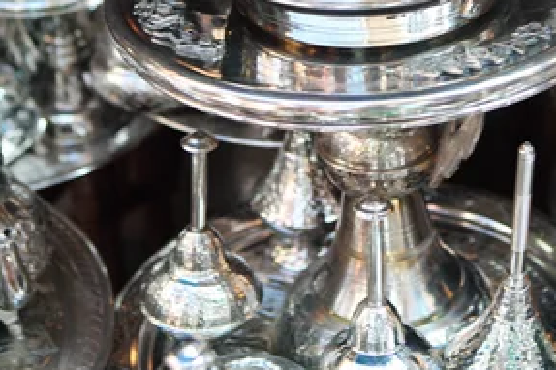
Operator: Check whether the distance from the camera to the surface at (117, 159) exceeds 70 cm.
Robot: Yes
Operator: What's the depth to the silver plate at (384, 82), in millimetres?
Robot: Roughly 852 mm
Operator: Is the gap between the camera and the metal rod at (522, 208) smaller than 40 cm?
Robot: No
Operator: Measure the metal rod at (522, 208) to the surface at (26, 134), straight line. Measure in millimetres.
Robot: Roughly 299 mm
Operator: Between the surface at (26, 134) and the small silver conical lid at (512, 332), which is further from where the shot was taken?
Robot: The surface at (26, 134)
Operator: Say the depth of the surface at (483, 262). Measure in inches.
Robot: Roughly 41.5 in
